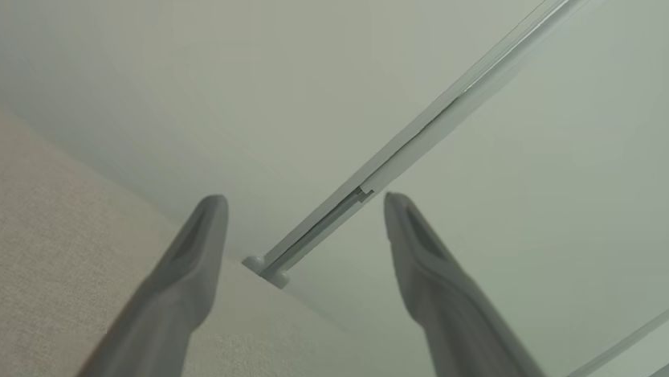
By my estimate, the surface at (400,84) is 70 centimetres from the camera.
By my estimate, the surface at (352,88) is 68 centimetres from the camera.
By my estimate, the surface at (100,281) is 29 centimetres from the camera.
By my estimate, the surface at (265,206) is 76 centimetres from the camera.
